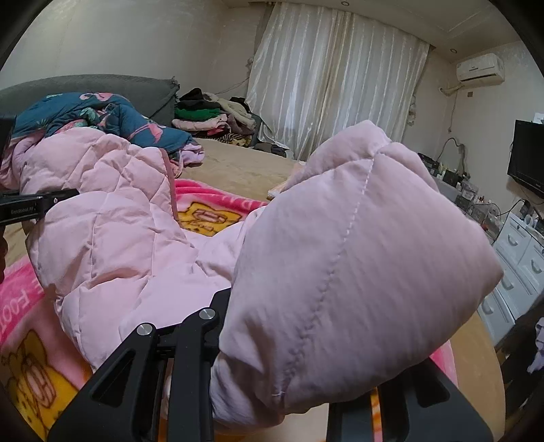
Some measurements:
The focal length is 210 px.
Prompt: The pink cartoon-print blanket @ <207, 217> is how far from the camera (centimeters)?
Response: 56.5 cm

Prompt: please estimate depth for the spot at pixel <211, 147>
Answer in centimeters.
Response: 146.8 cm

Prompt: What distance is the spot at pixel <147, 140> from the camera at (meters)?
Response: 0.703 m

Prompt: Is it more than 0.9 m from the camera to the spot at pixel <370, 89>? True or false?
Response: True

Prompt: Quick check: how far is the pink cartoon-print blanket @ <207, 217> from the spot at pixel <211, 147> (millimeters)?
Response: 1096 mm

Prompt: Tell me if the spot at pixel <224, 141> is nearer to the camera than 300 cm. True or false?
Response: True

